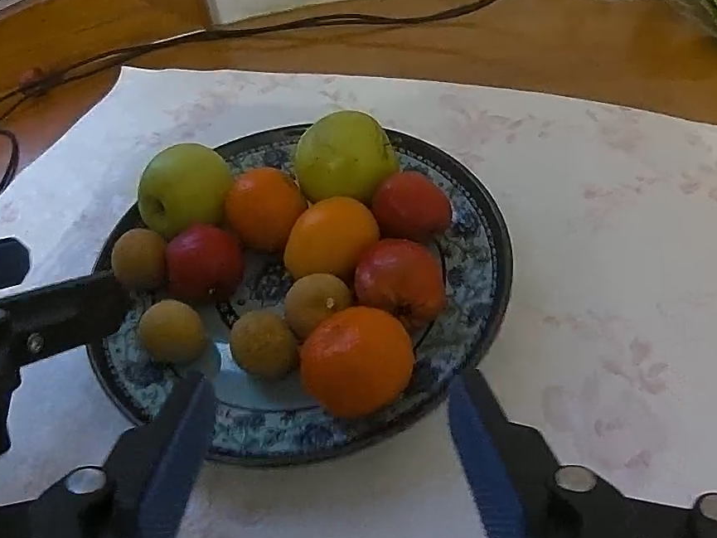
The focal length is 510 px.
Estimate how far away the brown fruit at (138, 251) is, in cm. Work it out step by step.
True size ~ 2.6 cm
Endpoints: (138, 229), (138, 292)
Size in pixels = 292 - 229 = 63 px
Depth = focal length * true size / size in pixels = 510 * 2.6 / 63 = 21.0 cm
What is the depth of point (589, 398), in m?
0.159
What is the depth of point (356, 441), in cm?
14.5
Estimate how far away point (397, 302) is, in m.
0.167
